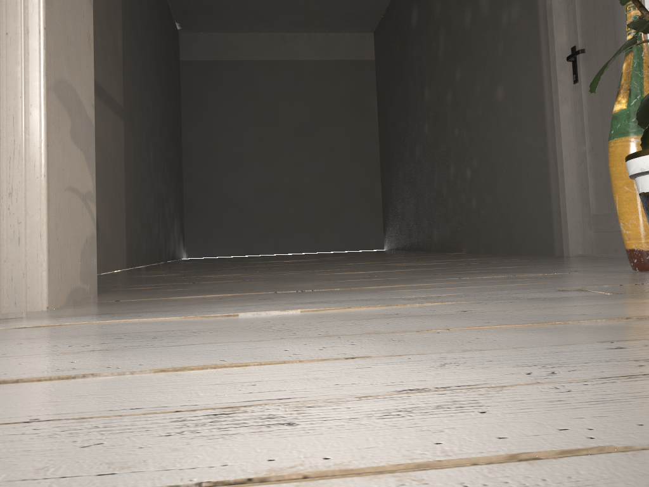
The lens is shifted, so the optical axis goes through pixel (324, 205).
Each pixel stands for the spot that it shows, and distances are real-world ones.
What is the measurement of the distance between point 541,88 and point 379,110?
14.1ft

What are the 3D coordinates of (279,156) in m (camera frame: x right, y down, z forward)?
(-0.61, -0.65, 7.51)

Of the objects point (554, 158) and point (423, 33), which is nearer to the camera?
point (554, 158)

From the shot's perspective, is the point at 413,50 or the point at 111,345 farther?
the point at 413,50

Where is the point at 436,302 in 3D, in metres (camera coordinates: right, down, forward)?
(0.23, 0.20, 1.16)

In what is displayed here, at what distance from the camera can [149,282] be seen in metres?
2.32

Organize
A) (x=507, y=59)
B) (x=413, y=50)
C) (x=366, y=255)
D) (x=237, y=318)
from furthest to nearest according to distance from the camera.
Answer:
(x=413, y=50), (x=366, y=255), (x=507, y=59), (x=237, y=318)

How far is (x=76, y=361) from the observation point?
696 mm

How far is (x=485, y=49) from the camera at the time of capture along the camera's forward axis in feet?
13.3

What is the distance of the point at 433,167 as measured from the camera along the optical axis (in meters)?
5.36

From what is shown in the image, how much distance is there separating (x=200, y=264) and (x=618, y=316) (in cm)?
391

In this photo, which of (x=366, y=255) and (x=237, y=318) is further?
(x=366, y=255)

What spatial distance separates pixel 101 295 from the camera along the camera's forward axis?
174 cm

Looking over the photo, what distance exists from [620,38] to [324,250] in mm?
5142

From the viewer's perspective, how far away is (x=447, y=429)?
398mm

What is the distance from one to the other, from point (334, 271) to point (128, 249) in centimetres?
217

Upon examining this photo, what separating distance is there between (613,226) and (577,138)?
22.2 inches

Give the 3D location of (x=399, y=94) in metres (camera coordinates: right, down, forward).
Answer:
(0.87, -1.28, 6.49)

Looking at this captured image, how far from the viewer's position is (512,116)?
368 cm

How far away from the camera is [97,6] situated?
11.5ft

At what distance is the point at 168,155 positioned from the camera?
616 cm

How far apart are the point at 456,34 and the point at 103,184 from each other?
118 inches

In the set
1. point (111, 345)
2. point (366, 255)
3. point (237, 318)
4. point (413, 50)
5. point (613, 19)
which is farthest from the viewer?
point (413, 50)
